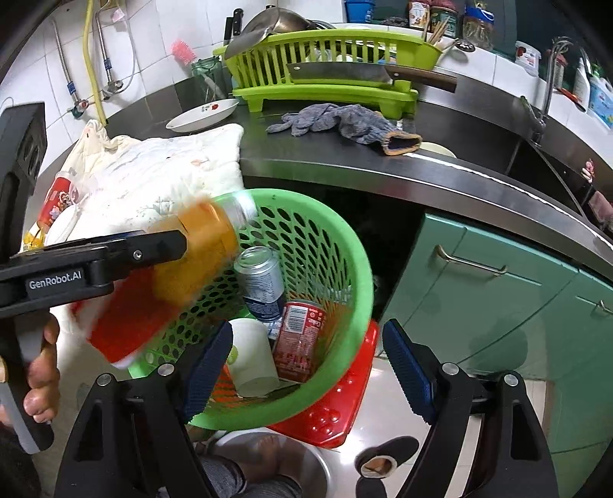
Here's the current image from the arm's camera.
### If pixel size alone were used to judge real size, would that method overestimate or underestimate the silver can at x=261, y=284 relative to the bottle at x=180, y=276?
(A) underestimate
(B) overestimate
(A) underestimate

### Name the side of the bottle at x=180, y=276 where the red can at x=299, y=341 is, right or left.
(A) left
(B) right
(B) right

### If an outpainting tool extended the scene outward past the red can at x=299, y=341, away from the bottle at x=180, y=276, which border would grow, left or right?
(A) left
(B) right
(B) right

